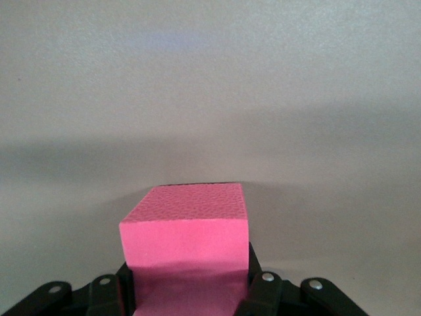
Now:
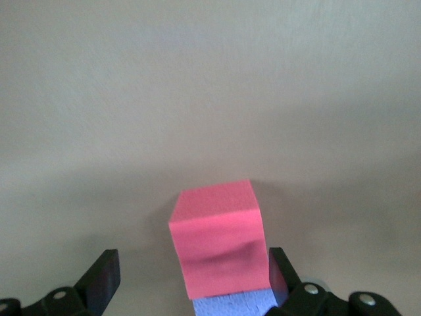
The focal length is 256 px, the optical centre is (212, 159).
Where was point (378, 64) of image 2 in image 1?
[410, 86]
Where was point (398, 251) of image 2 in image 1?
[387, 296]
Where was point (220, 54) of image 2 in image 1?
[226, 40]
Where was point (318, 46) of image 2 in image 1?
[346, 52]
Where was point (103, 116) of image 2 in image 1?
[65, 95]
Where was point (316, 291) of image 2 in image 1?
on the gripper
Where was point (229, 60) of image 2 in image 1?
[235, 50]
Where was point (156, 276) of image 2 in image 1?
hidden
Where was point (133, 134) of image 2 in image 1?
[101, 123]
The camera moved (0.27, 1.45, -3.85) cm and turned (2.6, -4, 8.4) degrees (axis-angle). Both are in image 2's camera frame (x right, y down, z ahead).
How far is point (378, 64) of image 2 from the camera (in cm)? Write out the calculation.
In image 1: (410, 86)
Lens distortion: small
With the camera's turn undone = (410, 86) rotated by (-2.6, 4, -8.4) degrees = (424, 64)
Shift in x = 424 − 378 = 46 px
Pixels from centre = 424 − 212 = 212 px
Depth = (focal length × move right − pixels from centre × move ahead) / shift = (256 × 0.27 − 212 × (-3.85)) / 46 = (69.12 − (-816.2)) / 46 = 885.32 / 46 = 19.2 cm
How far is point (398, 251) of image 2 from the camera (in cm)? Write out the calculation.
In image 1: (387, 296)
Lens distortion: small
With the camera's turn undone = (387, 296) rotated by (-2.6, 4, -8.4) degrees = (440, 289)
Shift in x = 440 − 398 = 42 px
Pixels from centre = 440 − 212 = 228 px
Depth = (focal length × move right − pixels from centre × move ahead) / shift = (256 × 0.27 − 228 × (-3.85)) / 42 = (69.12 − (-877.8)) / 42 = 946.92 / 42 = 22.5 cm
